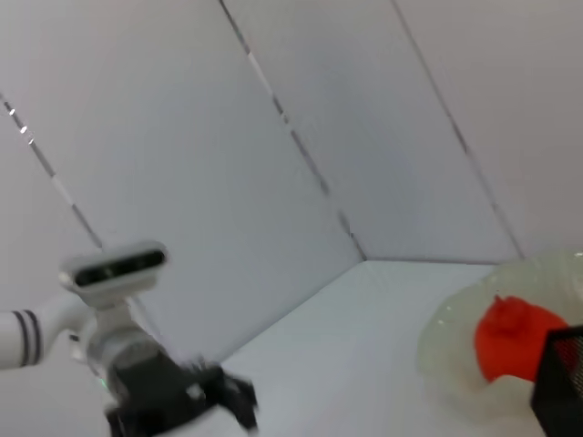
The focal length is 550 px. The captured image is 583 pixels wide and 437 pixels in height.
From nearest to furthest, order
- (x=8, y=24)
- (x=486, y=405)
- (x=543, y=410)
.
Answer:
(x=543, y=410), (x=486, y=405), (x=8, y=24)

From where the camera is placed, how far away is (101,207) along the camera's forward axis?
2.963ft

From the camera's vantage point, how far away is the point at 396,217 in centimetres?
87.5

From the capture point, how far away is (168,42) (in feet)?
3.109

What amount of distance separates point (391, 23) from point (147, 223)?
20.08 inches

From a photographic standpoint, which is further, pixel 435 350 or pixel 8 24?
pixel 8 24

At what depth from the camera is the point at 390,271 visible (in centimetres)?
95.1

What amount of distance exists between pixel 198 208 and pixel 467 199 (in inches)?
18.26

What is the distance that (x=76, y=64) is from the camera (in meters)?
0.889

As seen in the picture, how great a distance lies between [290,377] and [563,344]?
472mm

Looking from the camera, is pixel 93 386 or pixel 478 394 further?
pixel 93 386

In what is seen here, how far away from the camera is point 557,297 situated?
0.566 meters

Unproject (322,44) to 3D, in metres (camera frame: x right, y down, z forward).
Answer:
(0.035, -0.256, 0.807)

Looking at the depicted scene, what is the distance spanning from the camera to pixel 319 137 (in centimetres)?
94.3

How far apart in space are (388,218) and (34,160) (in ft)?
1.857

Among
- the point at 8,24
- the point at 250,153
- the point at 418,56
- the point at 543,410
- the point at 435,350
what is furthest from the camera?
the point at 250,153

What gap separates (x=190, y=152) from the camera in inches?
37.80

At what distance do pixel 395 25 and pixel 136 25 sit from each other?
18.59 inches

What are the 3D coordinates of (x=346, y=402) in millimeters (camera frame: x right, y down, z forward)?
(55, 207, 626)

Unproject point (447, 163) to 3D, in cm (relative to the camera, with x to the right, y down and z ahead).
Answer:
(19.4, -7.3, 71.7)

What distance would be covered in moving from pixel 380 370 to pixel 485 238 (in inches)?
9.01

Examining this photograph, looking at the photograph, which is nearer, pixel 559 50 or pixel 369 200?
pixel 559 50

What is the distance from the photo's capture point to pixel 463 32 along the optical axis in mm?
595
